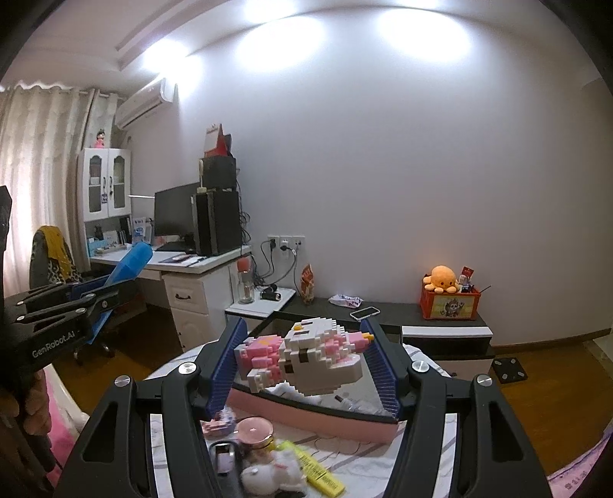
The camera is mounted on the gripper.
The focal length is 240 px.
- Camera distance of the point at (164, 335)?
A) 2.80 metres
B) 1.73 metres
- B
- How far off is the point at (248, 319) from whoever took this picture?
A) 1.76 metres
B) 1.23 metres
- B
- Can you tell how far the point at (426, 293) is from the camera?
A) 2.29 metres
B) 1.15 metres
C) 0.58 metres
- B
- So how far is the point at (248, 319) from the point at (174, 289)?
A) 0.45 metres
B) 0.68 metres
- A
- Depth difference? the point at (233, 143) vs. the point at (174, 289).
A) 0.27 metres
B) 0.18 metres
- A
